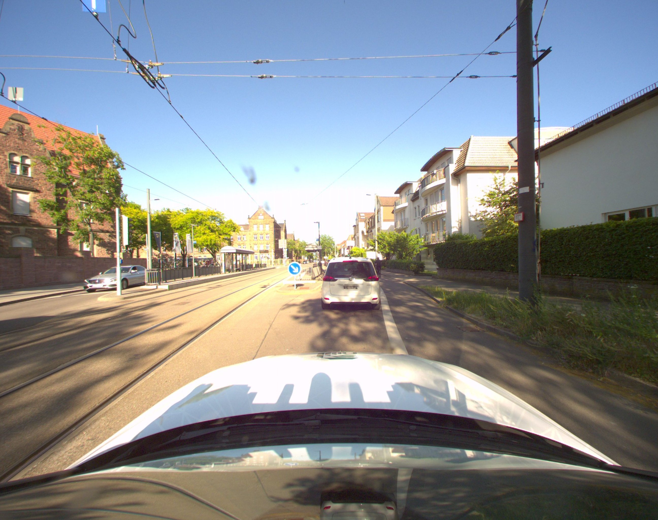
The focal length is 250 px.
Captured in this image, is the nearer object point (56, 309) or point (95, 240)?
point (56, 309)

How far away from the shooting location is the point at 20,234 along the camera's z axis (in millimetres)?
26228

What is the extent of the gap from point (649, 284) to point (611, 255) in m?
1.01

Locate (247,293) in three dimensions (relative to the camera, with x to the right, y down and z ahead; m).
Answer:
(-4.22, 1.67, 12.11)

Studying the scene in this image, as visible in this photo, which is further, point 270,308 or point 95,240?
point 95,240

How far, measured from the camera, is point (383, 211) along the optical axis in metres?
46.9

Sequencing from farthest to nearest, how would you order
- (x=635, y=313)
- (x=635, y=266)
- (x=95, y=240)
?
(x=95, y=240), (x=635, y=266), (x=635, y=313)

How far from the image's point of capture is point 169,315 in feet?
24.4

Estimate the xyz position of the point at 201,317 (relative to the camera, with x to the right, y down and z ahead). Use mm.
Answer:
(-3718, 1629, 6937)

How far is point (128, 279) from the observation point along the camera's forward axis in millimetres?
15274

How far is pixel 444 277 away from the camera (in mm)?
15366

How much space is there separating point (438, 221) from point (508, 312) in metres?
21.0

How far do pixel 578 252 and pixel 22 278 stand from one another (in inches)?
1147

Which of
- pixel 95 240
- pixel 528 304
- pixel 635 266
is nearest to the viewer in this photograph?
pixel 528 304

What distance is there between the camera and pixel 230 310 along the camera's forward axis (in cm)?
783

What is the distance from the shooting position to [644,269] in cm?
601

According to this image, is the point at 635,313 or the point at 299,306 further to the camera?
the point at 299,306

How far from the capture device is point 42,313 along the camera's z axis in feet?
26.8

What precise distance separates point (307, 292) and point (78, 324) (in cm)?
751

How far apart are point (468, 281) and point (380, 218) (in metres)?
35.7

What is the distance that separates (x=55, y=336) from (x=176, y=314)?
2425mm

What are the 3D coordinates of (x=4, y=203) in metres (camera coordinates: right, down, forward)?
(-33.86, -5.63, 25.36)

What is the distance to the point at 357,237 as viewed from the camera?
68.4 metres
